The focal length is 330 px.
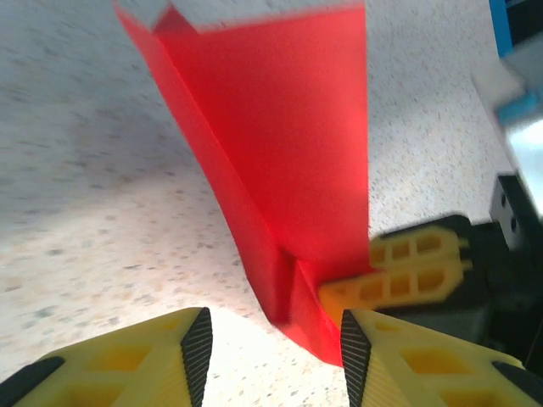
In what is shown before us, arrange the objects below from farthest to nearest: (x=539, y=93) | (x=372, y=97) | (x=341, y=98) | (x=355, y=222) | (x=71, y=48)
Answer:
(x=372, y=97) → (x=71, y=48) → (x=355, y=222) → (x=341, y=98) → (x=539, y=93)

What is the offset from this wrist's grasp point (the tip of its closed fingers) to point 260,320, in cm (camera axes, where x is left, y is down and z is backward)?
(0.9, 4.0, -11.6)

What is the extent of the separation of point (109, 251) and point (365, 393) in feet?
0.43

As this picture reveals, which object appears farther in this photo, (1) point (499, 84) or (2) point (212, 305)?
(2) point (212, 305)

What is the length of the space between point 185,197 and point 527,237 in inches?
6.10

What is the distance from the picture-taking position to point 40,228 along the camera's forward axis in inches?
5.60

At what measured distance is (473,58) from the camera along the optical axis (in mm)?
409

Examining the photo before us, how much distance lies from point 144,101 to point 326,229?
0.374 ft

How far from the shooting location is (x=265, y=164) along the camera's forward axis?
0.394 ft

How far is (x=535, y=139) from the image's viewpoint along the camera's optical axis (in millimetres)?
79

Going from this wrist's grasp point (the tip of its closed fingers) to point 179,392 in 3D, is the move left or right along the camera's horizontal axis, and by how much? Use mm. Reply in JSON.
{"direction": "left", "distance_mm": 20}

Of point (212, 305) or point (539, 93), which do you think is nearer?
point (539, 93)

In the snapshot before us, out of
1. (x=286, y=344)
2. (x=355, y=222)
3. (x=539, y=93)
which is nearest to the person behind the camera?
(x=539, y=93)

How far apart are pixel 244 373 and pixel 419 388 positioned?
0.17 meters

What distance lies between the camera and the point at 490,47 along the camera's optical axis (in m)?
0.44

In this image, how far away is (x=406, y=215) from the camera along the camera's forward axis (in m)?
0.31

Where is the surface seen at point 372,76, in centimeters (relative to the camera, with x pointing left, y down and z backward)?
(-8.7, -10.9, -28.5)

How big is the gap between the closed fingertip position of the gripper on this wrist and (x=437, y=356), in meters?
0.04

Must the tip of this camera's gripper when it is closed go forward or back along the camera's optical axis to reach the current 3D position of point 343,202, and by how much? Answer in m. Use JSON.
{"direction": "forward", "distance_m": 0.032}

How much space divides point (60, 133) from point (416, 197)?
0.29 m

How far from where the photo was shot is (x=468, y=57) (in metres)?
0.40

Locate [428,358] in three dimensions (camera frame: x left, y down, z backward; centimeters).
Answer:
(-3.3, 3.3, -7.0)

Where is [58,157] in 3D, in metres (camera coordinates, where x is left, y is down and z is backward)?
(0.096, -0.021, -0.147)

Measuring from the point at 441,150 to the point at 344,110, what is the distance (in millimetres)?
298

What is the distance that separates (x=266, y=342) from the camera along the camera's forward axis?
21.1cm

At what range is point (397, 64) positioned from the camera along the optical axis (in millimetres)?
308
